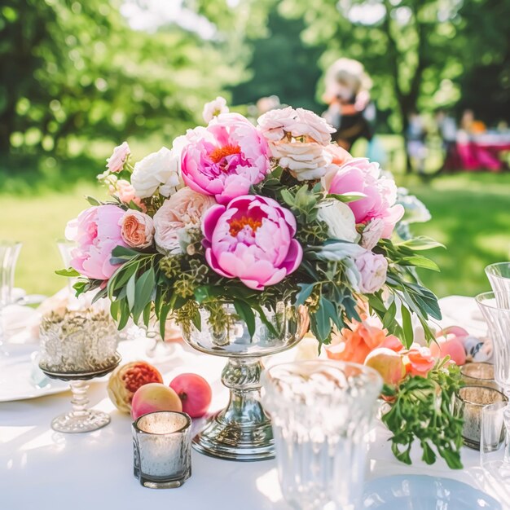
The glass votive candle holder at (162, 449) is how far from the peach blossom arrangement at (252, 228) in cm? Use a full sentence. The glass votive candle holder at (162, 449) lies at a distance from the peach blossom arrangement at (252, 228) of about 25.4cm.
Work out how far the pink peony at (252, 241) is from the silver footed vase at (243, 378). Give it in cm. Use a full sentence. In the real scene, the pink peony at (252, 241) and the silver footed vase at (243, 378) are separated by 22.1cm, point to point.
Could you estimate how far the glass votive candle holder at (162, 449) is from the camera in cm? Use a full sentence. Measured from the camera, the glass votive candle holder at (162, 449) is 113.9cm away.
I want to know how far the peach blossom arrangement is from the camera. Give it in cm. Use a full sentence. Measured from the camera, the peach blossom arrangement is 111.4cm away.
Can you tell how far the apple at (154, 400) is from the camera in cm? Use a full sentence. From the lens, the apple at (154, 400) is about 125.6cm away.
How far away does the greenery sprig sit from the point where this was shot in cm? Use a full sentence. The greenery sprig has a depth from the camera of 110.0cm.
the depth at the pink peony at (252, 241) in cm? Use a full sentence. The estimated depth of the pink peony at (252, 241) from the camera is 110.4cm.
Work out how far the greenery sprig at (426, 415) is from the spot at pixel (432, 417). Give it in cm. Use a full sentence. The distance of the greenery sprig at (426, 415) from the spot at pixel (432, 417) is about 0.6cm.
